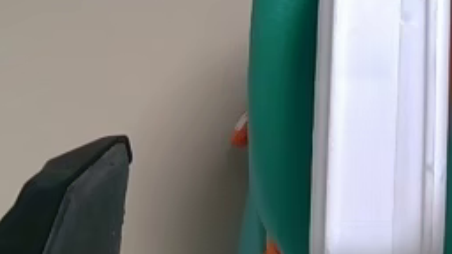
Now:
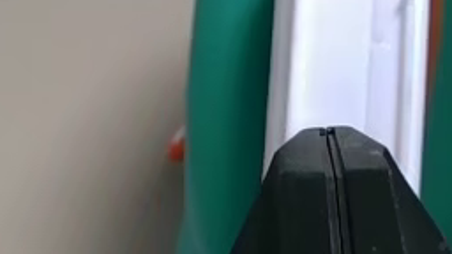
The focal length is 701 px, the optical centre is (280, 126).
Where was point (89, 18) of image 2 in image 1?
[154, 18]
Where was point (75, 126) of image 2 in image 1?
[146, 118]
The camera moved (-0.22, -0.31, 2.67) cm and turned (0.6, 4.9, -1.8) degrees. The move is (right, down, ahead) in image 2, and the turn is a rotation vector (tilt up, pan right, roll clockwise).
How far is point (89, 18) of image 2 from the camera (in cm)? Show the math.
Same point in image 1: (154, 18)
Lens distortion: small
With the camera's turn undone = (154, 18) rotated by (-0.6, -4.9, 1.8) degrees = (95, 19)
Parallax in x = 95 - 89 = 6 px, too small to triangulate
Estimated depth: about 48.3 cm
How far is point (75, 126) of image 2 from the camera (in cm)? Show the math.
Same point in image 1: (146, 118)
Lens distortion: small
With the camera's turn undone = (146, 118) rotated by (-0.6, -4.9, 1.8) degrees = (83, 120)
Parallax in x = 83 - 75 = 8 px, too small to triangulate
Estimated depth: about 39.5 cm
